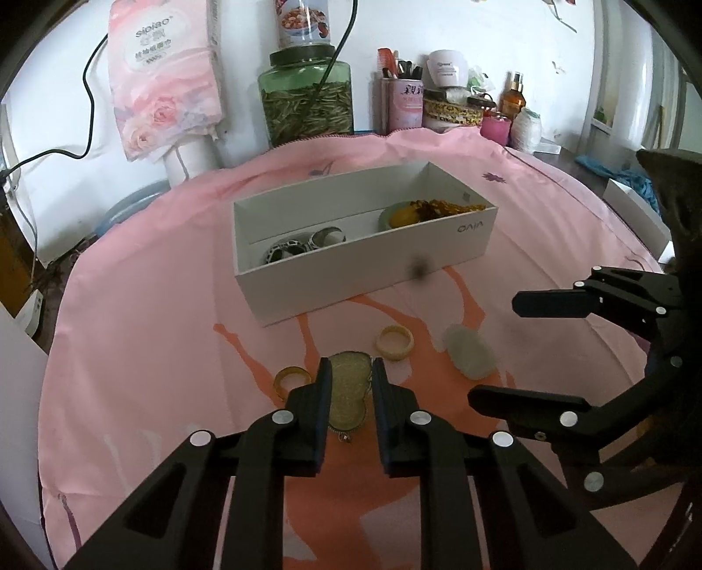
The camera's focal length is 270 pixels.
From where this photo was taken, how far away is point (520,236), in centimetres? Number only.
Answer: 21.9
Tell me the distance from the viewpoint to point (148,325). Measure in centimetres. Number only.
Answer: 16.7
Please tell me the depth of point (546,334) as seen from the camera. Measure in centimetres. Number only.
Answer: 15.1
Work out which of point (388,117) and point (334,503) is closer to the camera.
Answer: point (334,503)
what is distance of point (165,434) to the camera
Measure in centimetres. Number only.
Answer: 11.6
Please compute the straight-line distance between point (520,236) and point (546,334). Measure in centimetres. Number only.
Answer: 11.2
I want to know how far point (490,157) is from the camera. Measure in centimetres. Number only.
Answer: 34.1
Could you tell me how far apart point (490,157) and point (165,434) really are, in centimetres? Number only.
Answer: 49.9
